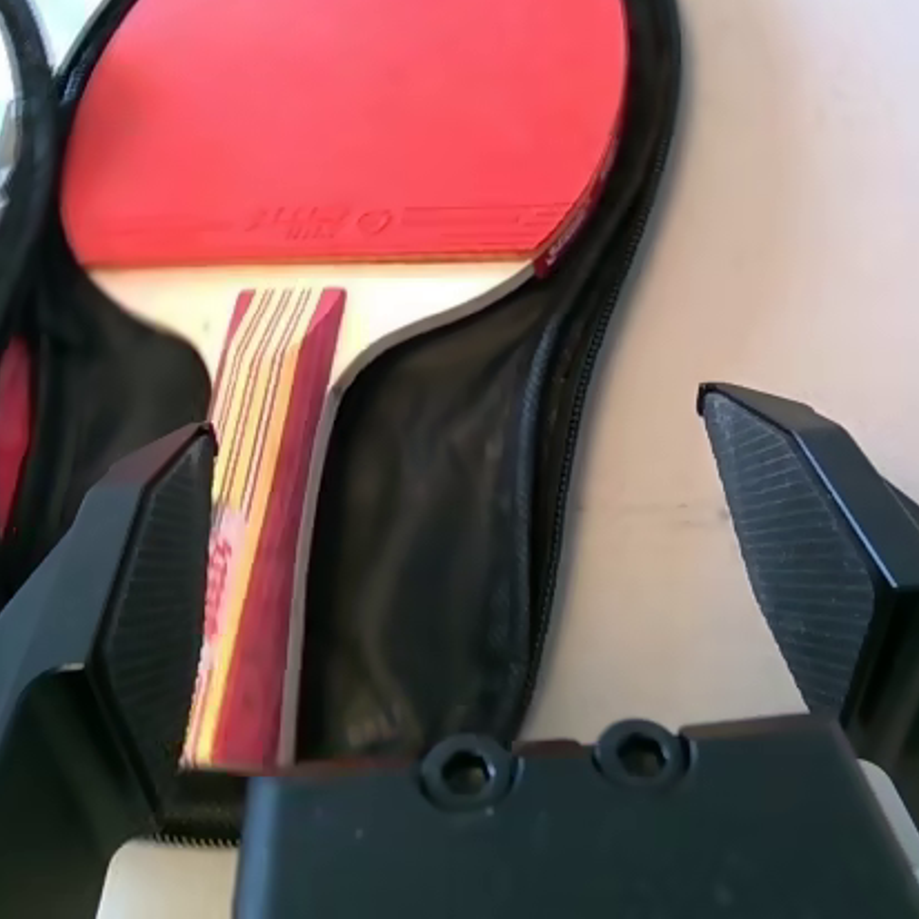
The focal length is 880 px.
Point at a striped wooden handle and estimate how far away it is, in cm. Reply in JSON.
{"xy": [281, 341], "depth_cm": 19.1}
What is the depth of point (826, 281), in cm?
19.1
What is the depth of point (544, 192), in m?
0.196
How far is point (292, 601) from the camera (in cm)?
17.4
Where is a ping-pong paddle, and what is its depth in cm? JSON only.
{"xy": [346, 130], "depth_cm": 21.6}
